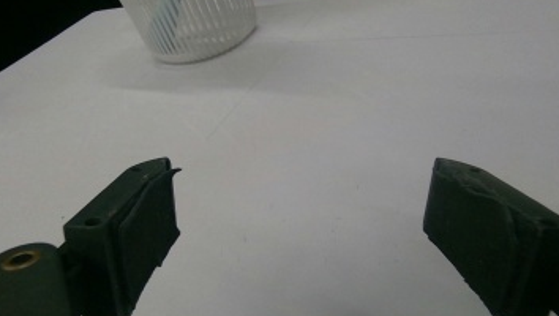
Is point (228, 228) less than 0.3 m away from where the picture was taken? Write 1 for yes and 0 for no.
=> 1
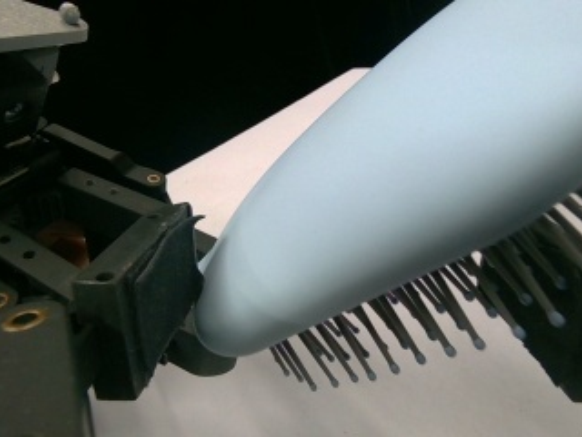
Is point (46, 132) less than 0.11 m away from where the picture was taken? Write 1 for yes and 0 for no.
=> 0
